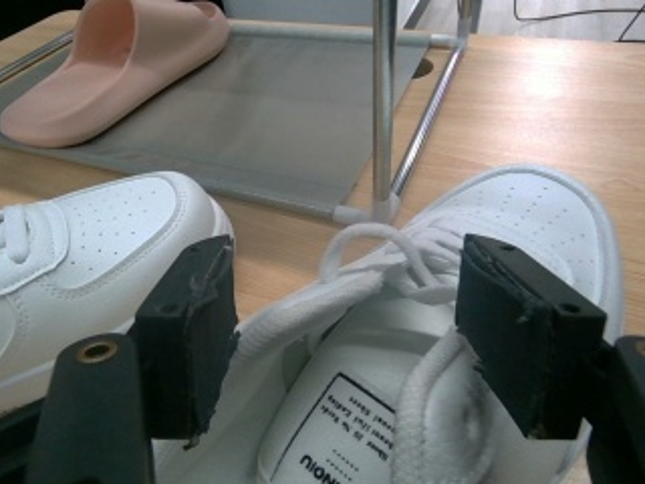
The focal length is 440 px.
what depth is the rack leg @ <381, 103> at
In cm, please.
20.5 centimeters.
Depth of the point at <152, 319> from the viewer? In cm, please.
6.8 centimeters from the camera.
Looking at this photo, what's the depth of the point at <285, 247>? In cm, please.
26.8 centimeters or so.
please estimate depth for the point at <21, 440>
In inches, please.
Somewhere near 2.5 inches.
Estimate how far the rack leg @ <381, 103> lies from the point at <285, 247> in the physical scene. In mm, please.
Just about 106 millimeters.
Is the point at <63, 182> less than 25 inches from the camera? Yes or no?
yes
